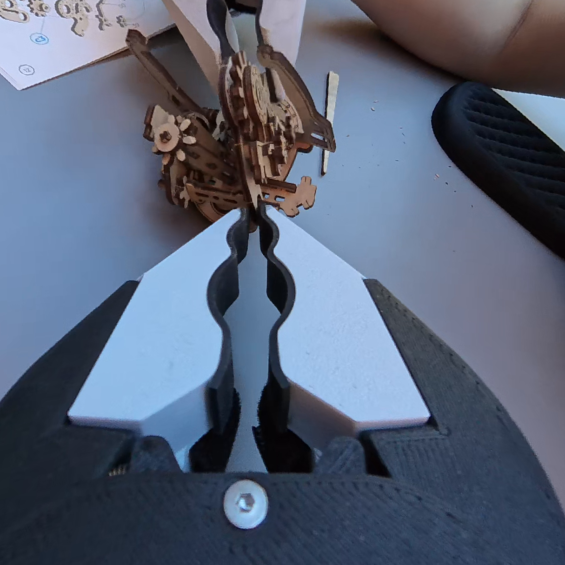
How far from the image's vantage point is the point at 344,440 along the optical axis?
0.064 meters

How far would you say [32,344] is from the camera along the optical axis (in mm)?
128

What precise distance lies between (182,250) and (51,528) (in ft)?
0.225

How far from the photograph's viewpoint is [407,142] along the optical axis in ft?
0.943

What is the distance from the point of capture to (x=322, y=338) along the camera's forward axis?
82mm

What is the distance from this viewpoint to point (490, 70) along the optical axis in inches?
13.85

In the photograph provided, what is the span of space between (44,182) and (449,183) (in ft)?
0.889

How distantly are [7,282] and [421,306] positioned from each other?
204 millimetres

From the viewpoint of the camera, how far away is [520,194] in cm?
30.0

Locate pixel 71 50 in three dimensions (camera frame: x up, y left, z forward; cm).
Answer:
(12.1, 11.0, 17.6)

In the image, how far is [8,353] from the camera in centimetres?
12.4

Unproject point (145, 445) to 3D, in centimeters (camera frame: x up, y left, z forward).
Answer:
(-2.6, 2.2, 6.2)

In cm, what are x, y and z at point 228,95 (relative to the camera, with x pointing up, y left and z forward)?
(6.4, 1.9, 12.1)

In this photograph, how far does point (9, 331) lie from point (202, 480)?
110 millimetres

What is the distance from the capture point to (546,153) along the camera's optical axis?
34.8 centimetres

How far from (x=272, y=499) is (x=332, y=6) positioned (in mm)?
389

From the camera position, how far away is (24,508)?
5.5cm
